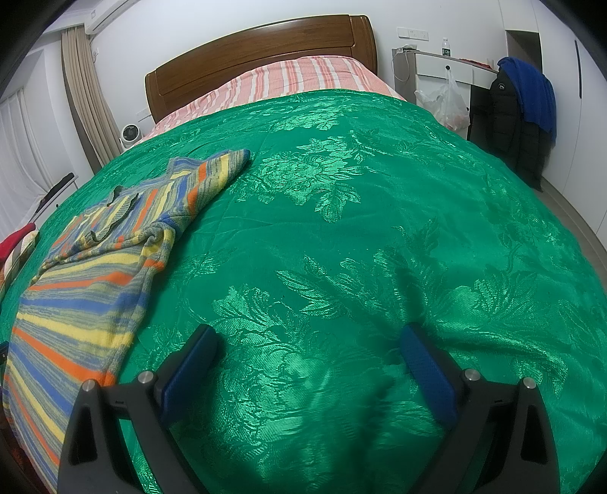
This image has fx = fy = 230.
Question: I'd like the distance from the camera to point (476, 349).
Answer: approx. 82 millimetres

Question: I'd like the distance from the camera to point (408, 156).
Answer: approx. 203 millimetres

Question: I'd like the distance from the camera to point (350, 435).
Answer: approx. 71 millimetres

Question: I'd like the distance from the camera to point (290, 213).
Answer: approx. 174 millimetres

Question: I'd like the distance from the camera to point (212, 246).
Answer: approx. 163 millimetres

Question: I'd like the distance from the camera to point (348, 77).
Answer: approx. 1009 millimetres

